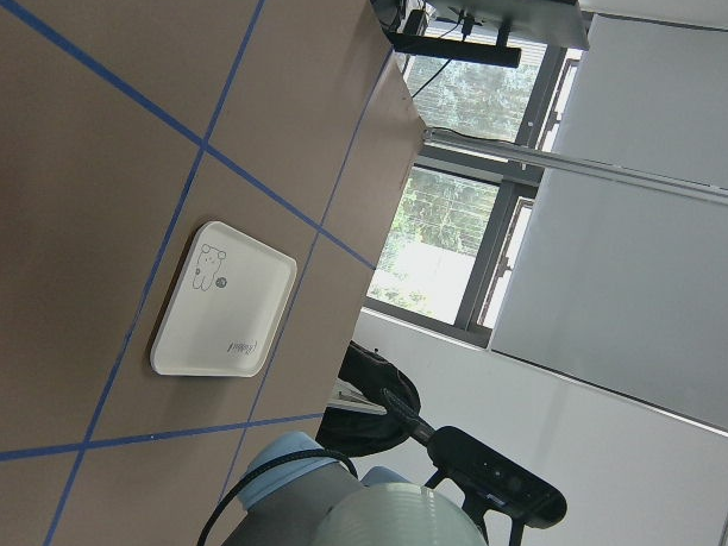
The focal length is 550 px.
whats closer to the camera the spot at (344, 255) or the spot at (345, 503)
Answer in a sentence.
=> The nearer to the camera, of the spot at (344, 255) and the spot at (345, 503), is the spot at (345, 503).
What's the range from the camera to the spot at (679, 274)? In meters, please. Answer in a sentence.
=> In camera coordinates, the spot at (679, 274) has a depth of 2.35 meters.
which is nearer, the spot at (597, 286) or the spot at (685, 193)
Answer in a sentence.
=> Checking the spot at (597, 286) against the spot at (685, 193), the one with less depth is the spot at (685, 193).
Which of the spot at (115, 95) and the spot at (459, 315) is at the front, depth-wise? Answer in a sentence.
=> Between the spot at (115, 95) and the spot at (459, 315), the one that comes first in depth is the spot at (115, 95).
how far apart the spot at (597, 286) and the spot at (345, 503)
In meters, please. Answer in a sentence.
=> The actual distance between the spot at (597, 286) and the spot at (345, 503) is close to 2.38 meters.
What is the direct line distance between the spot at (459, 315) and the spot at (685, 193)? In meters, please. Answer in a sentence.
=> The distance separating the spot at (459, 315) and the spot at (685, 193) is roughly 1.58 meters.
